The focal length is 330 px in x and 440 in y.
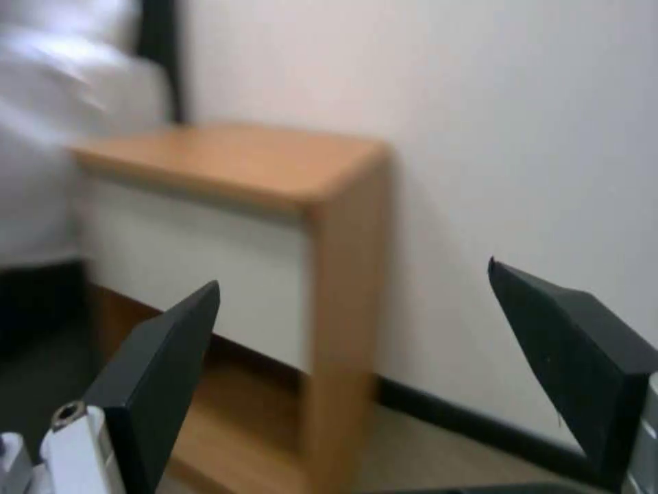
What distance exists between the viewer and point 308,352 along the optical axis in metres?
0.381

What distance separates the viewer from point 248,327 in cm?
40.5

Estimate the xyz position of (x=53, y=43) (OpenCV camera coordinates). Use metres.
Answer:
(-0.430, -0.240, 0.516)

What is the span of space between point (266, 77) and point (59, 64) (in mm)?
330

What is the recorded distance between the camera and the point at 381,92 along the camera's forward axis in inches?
23.08

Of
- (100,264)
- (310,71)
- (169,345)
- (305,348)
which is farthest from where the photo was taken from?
(310,71)

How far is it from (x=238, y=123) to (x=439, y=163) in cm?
39.9

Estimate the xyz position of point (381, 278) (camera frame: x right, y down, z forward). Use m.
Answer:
(0.100, 0.044, 0.636)

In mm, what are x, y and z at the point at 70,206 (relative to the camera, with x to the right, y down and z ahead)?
(-386, -47, 492)

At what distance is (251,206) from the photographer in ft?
1.150

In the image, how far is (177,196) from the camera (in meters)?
0.385

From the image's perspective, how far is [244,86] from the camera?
68.8cm

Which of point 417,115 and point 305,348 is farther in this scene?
point 417,115

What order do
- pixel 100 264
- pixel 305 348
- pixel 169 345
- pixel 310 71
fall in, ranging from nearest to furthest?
pixel 169 345
pixel 305 348
pixel 100 264
pixel 310 71

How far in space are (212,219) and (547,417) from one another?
0.643 m

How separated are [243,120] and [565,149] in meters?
0.586

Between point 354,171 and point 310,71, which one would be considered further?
point 310,71

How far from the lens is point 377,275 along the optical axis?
0.594m

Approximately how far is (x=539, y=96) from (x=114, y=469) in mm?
598

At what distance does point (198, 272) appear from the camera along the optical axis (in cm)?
41.0

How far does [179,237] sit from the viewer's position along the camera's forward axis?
0.405m

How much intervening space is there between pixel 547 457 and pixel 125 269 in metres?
0.766

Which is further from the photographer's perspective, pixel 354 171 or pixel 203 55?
pixel 203 55
